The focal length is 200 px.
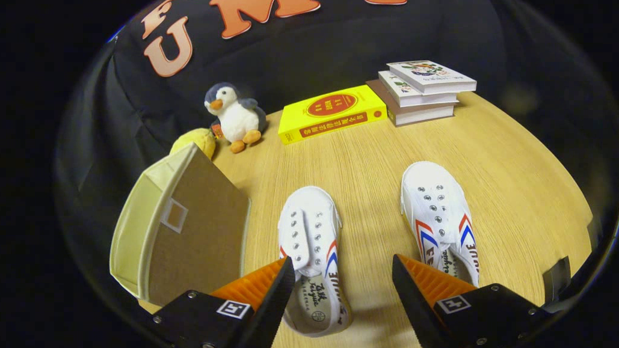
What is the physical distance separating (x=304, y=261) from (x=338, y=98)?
481mm

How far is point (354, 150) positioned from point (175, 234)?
345 mm

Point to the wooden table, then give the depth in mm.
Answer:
(370,160), 348 mm

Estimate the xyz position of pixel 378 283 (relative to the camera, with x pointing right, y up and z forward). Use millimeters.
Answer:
(79, -154, 195)

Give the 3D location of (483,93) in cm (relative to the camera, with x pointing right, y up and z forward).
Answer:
(74.8, 43.6, 54.9)

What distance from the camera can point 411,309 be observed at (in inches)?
2.98

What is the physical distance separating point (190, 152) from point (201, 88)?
2.156 feet

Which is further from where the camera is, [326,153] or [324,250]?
[326,153]

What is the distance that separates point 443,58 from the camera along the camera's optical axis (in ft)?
1.650

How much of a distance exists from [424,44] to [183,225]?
0.891m

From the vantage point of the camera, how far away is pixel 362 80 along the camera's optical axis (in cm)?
64.6

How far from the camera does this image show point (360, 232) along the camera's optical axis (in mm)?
255

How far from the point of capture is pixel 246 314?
64mm

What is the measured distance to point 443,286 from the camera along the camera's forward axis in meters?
0.073

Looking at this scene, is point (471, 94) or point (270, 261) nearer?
point (270, 261)

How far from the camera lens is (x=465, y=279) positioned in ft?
0.384

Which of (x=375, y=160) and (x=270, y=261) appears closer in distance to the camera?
(x=270, y=261)

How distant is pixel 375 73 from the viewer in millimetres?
615
